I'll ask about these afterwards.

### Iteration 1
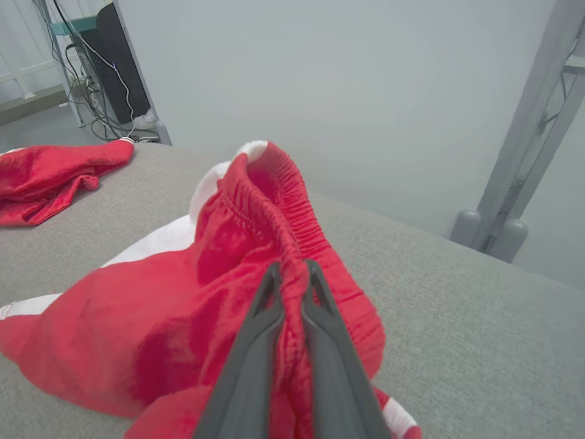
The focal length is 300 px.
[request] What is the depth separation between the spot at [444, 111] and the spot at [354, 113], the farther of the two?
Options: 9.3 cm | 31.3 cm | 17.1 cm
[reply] 9.3 cm
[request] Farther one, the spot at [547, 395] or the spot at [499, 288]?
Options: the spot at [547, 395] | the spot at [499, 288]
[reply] the spot at [499, 288]

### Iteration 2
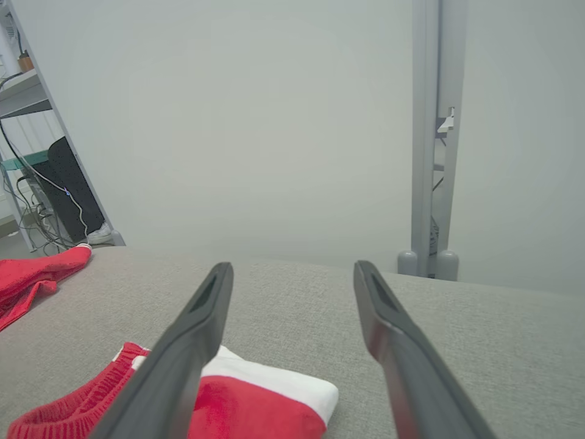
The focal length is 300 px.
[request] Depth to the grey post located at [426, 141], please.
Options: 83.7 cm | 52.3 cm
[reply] 52.3 cm
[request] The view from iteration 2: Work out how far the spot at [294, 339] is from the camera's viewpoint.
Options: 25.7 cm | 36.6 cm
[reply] 25.7 cm
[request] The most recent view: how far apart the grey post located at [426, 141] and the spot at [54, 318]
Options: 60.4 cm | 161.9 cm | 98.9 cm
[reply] 60.4 cm
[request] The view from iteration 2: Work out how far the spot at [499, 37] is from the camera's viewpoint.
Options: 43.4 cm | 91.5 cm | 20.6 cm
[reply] 43.4 cm
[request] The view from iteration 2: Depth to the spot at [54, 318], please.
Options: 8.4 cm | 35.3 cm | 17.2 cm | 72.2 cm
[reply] 35.3 cm
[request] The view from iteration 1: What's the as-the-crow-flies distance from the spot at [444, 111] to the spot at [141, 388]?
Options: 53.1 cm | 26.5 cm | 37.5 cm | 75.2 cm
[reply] 53.1 cm
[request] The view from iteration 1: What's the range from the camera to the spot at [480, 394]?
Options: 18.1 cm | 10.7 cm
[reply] 18.1 cm
